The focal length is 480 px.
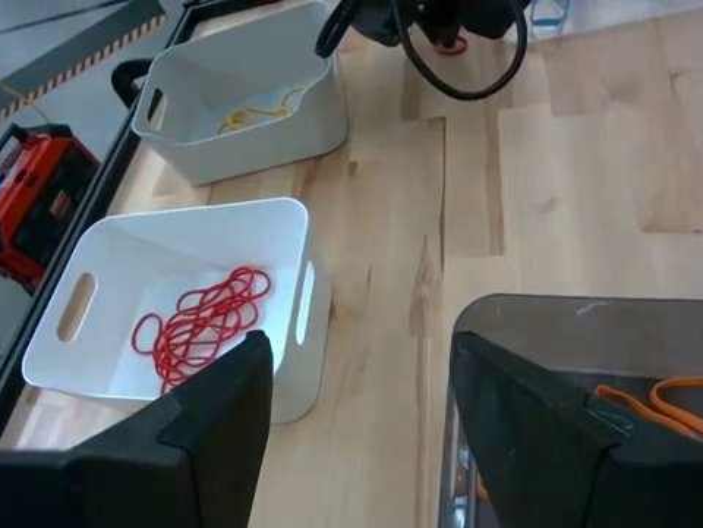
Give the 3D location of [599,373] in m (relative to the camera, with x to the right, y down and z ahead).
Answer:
(0.145, 0.064, 0.285)

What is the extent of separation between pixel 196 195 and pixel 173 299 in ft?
0.41

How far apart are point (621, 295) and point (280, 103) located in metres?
0.38

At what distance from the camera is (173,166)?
45.5 centimetres

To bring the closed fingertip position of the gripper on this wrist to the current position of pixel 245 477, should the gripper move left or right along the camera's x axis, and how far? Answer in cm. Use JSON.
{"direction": "left", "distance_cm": 2.1}

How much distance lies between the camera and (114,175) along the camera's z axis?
0.52m

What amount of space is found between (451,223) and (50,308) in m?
0.31

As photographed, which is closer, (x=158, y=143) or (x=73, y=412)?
(x=73, y=412)

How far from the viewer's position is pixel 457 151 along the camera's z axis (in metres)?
0.41

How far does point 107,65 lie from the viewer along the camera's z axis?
8.548 feet

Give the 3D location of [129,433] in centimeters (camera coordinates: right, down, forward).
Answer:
(-2.9, 2.2, 6.0)

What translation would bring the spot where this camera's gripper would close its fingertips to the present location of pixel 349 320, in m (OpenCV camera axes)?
(-0.005, 0.022, 0.243)

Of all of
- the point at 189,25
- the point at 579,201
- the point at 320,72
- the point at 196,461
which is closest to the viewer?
the point at 196,461

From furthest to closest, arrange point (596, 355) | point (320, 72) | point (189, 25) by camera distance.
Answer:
point (189, 25), point (320, 72), point (596, 355)

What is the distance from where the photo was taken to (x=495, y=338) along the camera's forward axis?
268 mm

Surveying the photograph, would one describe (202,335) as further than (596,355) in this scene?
Yes

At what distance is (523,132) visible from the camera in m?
0.41

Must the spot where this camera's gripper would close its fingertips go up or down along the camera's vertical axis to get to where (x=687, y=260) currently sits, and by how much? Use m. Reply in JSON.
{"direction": "up", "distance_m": 0.022}

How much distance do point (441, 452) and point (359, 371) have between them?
75 mm

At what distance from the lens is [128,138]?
542mm

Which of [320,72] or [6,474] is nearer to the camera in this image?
[6,474]

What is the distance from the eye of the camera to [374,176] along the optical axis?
0.42m

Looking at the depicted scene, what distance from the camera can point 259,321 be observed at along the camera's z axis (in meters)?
0.37

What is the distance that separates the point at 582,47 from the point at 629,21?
48 mm

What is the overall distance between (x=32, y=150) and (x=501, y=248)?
1710 millimetres

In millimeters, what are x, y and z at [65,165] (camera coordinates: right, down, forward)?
(-1005, -347, 1595)

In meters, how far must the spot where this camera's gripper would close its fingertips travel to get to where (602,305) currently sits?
0.17
